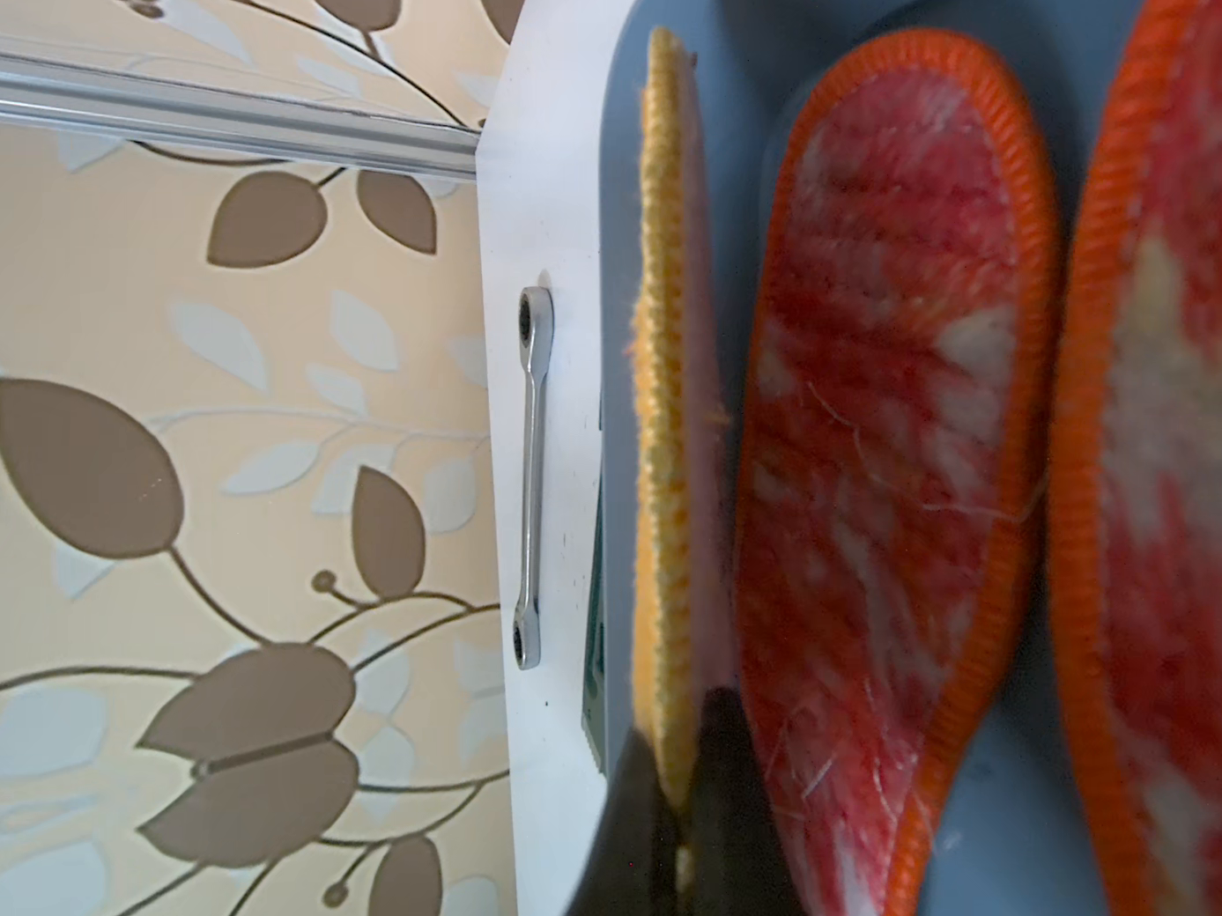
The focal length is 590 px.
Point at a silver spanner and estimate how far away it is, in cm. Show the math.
Position in the image: (530, 476)
Opposite edges: (529, 668), (537, 286)
Size in the image = sqrt((537 - 529)**2 + (668 - 286)**2) = 382 px
Real size ~ 21.4 cm
Depth = focal length * real size / size in the image = 590 * 21.4 / 382 = 33.1 cm
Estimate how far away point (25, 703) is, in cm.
40.1
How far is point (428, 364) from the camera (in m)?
0.53
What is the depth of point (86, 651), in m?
0.42
